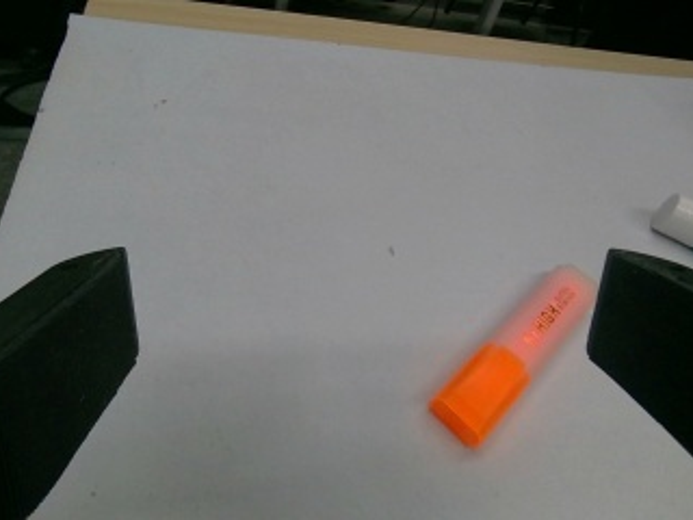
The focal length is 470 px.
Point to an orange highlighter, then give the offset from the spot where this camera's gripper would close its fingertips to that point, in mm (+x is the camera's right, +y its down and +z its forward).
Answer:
(512, 358), offset (64, 34, 88)

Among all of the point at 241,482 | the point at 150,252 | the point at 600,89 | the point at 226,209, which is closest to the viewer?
the point at 241,482

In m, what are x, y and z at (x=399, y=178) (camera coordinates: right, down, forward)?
(0.032, -0.049, 0.287)

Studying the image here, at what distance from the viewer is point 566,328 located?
22.9 cm

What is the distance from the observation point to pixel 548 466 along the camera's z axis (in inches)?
7.45

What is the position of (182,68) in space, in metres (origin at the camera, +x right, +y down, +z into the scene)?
(-0.111, -0.130, 0.314)

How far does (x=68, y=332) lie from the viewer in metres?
0.07

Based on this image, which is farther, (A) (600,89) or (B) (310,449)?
(A) (600,89)

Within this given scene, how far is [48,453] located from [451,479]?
0.498 ft

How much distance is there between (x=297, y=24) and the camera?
1.357ft

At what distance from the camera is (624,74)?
47.2 centimetres

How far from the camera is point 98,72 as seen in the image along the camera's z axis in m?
0.29

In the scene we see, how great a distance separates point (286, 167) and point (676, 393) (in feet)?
0.74

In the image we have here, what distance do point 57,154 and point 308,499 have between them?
0.685 ft

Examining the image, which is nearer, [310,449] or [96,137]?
[310,449]

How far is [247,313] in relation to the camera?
0.669ft

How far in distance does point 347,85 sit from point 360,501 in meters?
0.28

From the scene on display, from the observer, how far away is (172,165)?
25.1 centimetres
